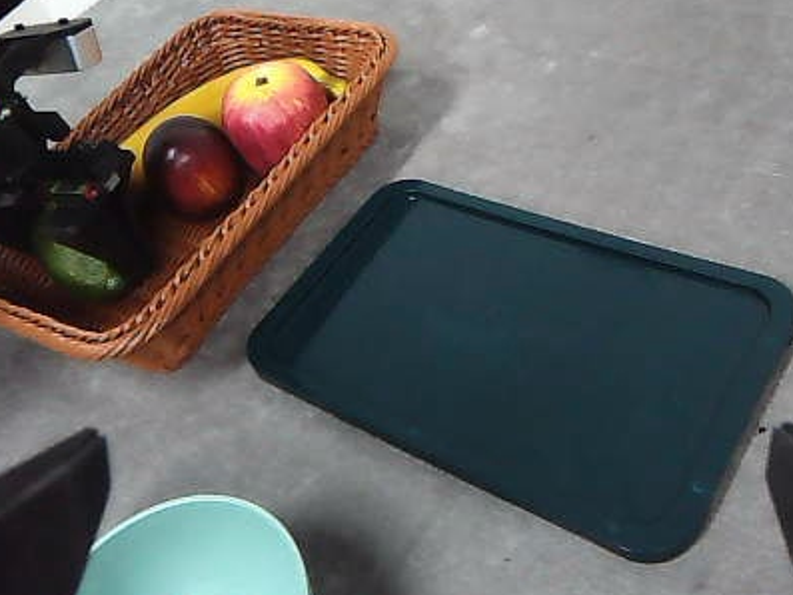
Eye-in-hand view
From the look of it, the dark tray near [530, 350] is 47.2 centimeters from the camera.
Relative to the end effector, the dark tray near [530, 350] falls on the right.
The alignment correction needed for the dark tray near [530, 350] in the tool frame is 4.8 centimeters right and 15.3 centimeters down.
